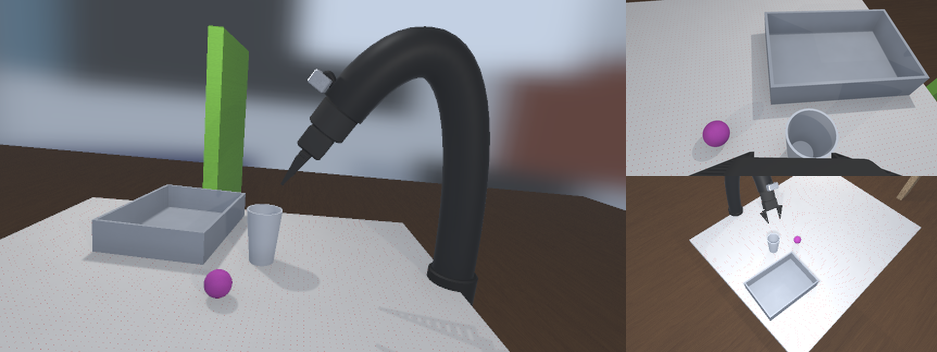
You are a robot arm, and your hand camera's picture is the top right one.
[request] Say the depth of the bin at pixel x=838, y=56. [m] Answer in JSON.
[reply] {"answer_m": 0.443}
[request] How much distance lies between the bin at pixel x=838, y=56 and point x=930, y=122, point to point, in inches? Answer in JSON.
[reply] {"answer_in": 8.8}
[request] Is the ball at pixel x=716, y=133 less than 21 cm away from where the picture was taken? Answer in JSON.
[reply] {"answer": false}
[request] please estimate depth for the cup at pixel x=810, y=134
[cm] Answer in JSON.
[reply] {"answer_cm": 30.0}
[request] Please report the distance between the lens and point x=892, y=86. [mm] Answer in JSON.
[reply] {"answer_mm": 356}
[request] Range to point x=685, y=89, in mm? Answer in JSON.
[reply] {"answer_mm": 380}
